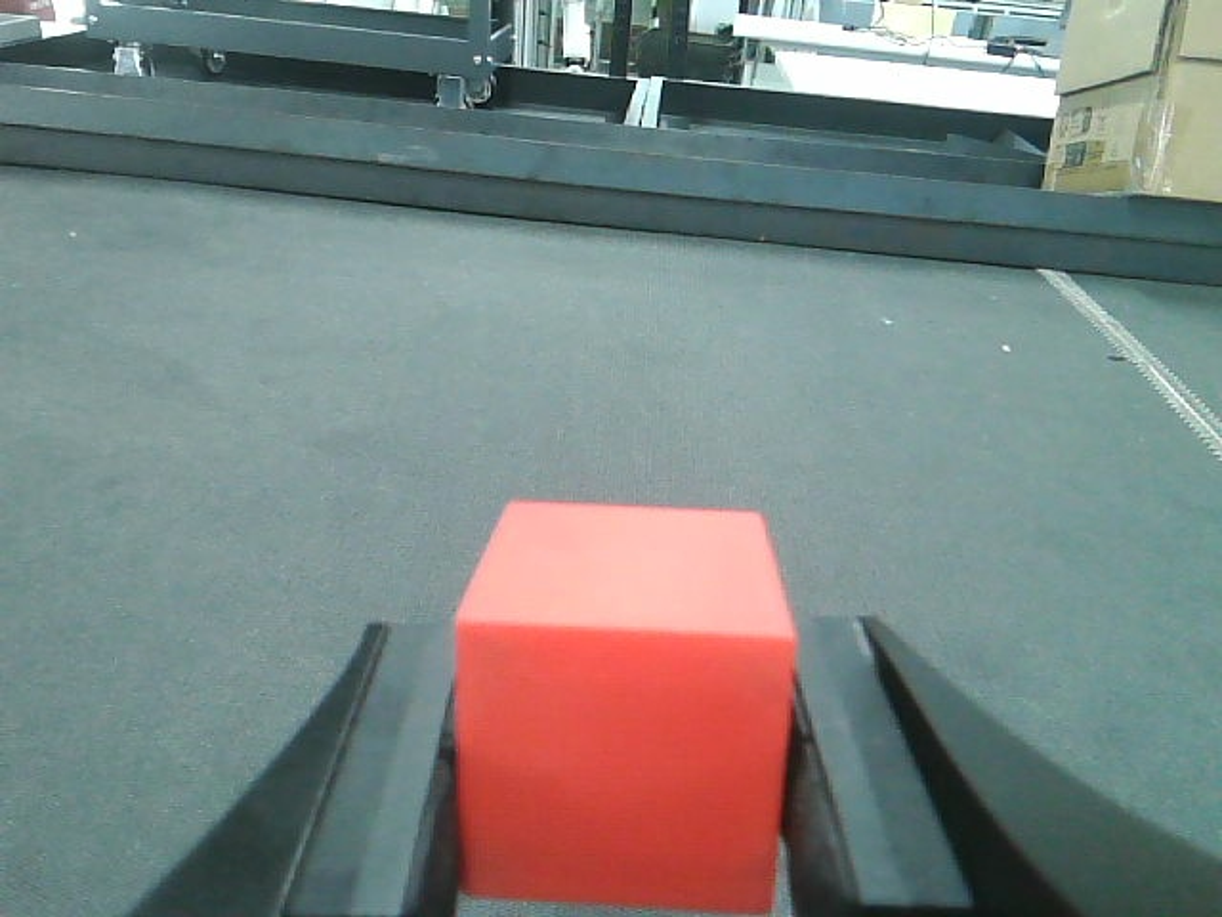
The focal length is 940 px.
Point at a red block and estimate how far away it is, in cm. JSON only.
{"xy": [625, 660], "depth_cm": 9.0}
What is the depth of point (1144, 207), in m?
0.88
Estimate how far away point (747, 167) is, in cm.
89.4
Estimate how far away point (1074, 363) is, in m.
0.73
